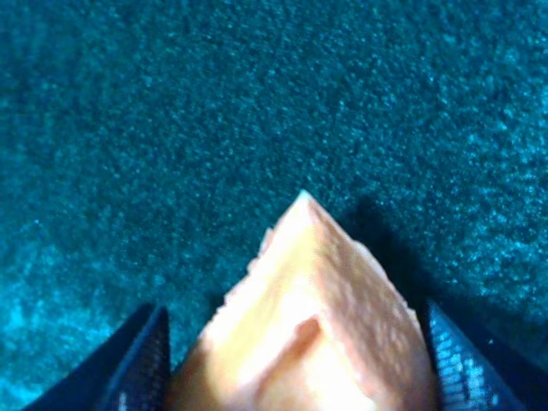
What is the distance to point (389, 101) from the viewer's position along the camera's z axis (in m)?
0.134

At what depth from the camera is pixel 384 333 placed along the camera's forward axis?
96 mm

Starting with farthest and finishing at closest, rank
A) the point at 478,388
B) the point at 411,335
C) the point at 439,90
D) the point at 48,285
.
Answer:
the point at 48,285 → the point at 439,90 → the point at 411,335 → the point at 478,388

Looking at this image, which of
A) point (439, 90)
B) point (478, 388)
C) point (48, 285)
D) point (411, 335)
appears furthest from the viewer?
point (48, 285)

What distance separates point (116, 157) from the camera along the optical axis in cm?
14.4

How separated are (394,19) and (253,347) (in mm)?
87

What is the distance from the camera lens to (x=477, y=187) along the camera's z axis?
13.9cm

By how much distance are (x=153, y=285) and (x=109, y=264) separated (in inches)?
0.56

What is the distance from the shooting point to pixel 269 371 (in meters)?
0.090

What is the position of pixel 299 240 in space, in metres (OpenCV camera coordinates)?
(0.005, 0.007, 0.102)

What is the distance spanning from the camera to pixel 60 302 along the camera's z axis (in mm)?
157

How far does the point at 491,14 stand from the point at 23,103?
123 millimetres

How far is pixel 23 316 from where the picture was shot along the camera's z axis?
0.523 feet

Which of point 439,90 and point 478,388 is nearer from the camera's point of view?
point 478,388

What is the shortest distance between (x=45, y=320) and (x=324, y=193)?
93 mm

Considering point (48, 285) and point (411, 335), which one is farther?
point (48, 285)

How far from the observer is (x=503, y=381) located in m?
0.075

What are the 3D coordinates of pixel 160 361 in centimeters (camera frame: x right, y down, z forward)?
(-2.2, 3.0, 10.0)

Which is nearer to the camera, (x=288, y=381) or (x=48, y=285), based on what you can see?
(x=288, y=381)

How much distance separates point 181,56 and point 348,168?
0.053 metres

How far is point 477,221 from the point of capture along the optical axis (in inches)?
5.56

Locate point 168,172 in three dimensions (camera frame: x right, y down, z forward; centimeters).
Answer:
(-3.0, -0.9, 14.4)

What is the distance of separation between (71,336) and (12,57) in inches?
3.23
